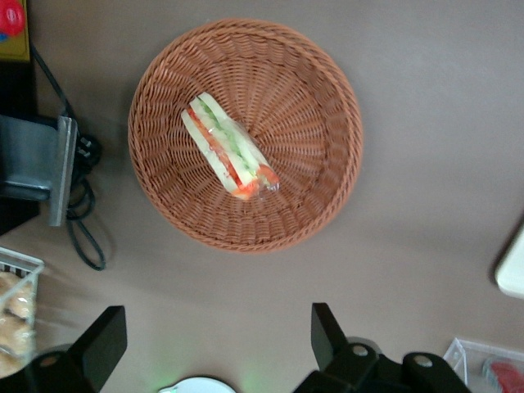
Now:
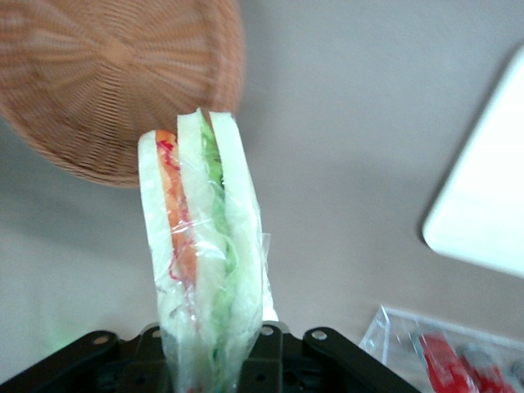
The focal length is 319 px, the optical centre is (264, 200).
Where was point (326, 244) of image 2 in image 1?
[409, 288]
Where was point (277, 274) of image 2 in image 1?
[364, 314]
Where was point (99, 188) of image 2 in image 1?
[211, 248]
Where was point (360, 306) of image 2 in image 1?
[436, 339]
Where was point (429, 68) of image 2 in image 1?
[506, 148]
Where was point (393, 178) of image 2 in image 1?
[470, 233]
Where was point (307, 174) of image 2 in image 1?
[396, 233]
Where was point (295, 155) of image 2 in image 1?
[387, 218]
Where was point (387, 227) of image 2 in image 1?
[463, 273]
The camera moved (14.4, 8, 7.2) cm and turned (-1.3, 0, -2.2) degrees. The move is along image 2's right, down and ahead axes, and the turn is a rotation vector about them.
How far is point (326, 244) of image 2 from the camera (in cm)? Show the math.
Match in image 1: (409, 288)
Lens distortion: small
With the camera's turn undone = (409, 288) rotated by (1.3, 0, 2.2) degrees = (405, 286)
Parallax in x = 405 - 326 = 79 px
Pixels from centre = 405 - 264 = 141 px
Depth = (focal length · move right - pixels from centre · move ahead) / parallax = (319 · 14.4 - 141 · 7.2) / 79 = (4593.6 - 1015.2) / 79 = 3578.4 / 79 = 45.3 cm
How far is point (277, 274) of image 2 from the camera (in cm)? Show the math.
Match in image 1: (364, 314)
Lens distortion: small
With the camera's turn undone = (364, 314) rotated by (1.3, 0, 2.2) degrees = (359, 310)
Parallax in x = 359 - 277 = 82 px
Pixels from centre = 359 - 264 = 95 px
Depth = (focal length · move right - pixels from centre · move ahead) / parallax = (319 · 14.4 - 95 · 7.2) / 82 = (4593.6 - 684) / 82 = 3909.6 / 82 = 47.7 cm
